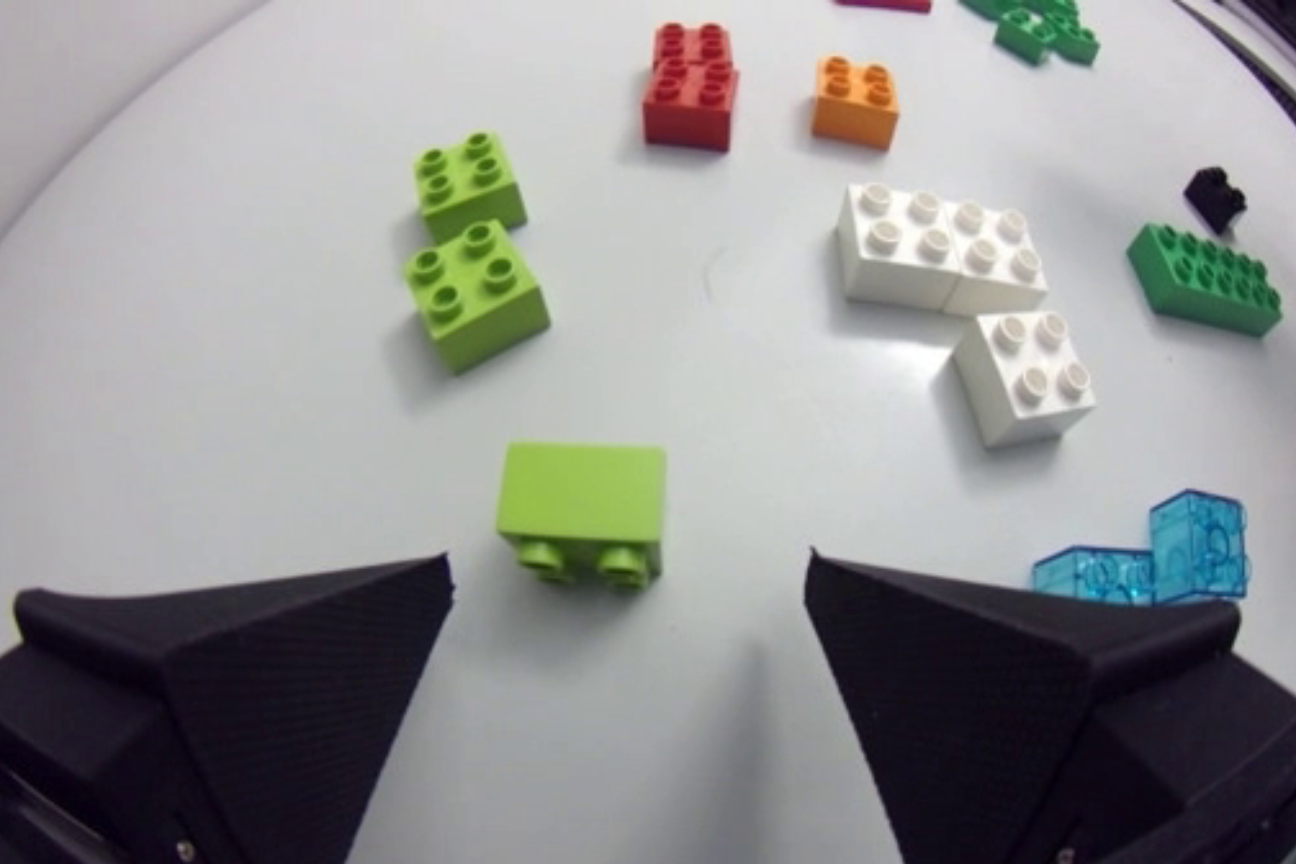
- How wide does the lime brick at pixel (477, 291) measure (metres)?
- Around 0.030 m
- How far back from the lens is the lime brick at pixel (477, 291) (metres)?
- Around 0.149 m
